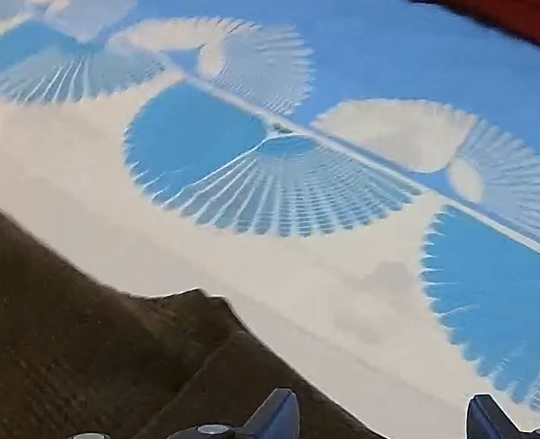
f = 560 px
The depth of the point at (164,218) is forty-three centimetres.
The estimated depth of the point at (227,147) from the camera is fifty-one centimetres.
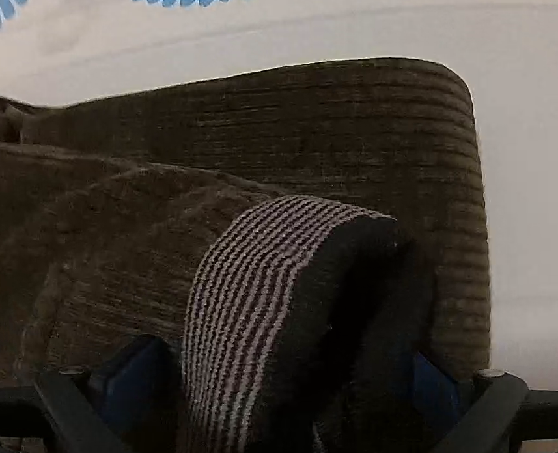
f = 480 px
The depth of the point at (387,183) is eighteen centimetres.
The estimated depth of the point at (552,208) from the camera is twenty-one centimetres.
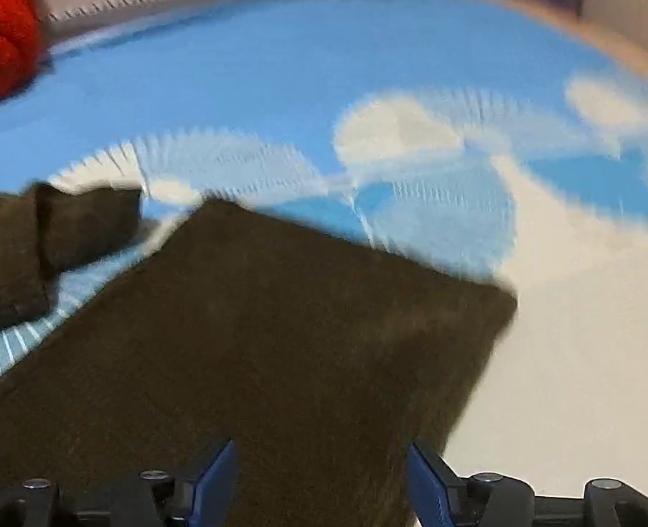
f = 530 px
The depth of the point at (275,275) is thirty-three centimetres.
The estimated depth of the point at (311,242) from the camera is thirty-six centimetres.
